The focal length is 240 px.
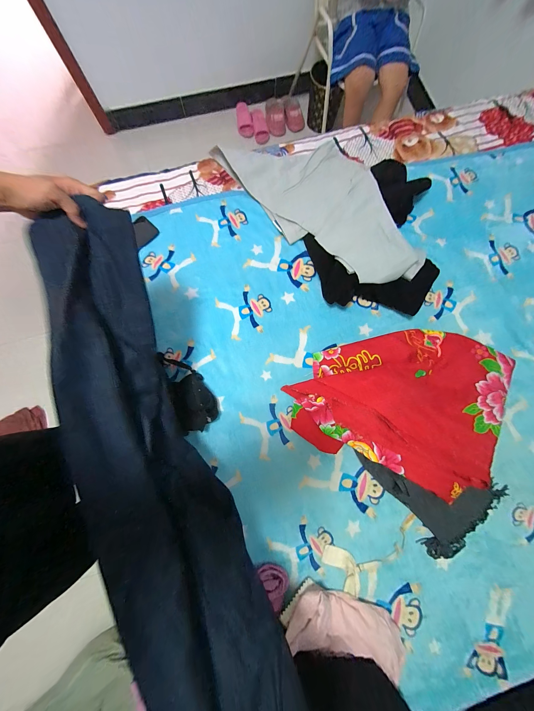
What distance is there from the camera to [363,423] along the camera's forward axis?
0.585m

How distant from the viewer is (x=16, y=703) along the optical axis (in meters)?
0.941

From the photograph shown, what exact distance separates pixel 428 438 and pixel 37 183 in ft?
2.918

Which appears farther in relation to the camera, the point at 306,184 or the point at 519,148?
the point at 519,148

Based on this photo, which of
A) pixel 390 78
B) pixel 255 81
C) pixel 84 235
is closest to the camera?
pixel 84 235

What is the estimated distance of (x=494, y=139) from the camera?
85.1 centimetres

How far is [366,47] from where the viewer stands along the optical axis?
1162mm

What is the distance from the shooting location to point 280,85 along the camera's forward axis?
1.630 metres

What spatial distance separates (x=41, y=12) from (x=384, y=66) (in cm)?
154.7

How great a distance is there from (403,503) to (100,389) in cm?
73.7

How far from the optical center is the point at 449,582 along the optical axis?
586 mm

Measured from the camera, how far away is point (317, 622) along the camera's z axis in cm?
51.4

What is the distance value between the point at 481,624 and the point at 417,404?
1.734 feet

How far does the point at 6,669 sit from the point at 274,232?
1930 millimetres

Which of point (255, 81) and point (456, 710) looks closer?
point (456, 710)

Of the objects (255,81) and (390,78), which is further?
(255,81)

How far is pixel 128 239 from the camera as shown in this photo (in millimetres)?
388

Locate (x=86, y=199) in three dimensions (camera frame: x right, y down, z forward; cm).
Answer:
(-27.3, -23.7, 36.6)

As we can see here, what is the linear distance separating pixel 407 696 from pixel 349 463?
0.500 meters

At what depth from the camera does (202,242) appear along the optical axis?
74.1 cm

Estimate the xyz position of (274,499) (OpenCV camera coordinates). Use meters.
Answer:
(0.018, 0.359, 0.602)

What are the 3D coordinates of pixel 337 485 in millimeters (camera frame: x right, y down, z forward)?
(179, 331, 611)

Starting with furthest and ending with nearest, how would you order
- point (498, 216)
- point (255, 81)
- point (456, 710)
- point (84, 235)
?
1. point (255, 81)
2. point (498, 216)
3. point (456, 710)
4. point (84, 235)
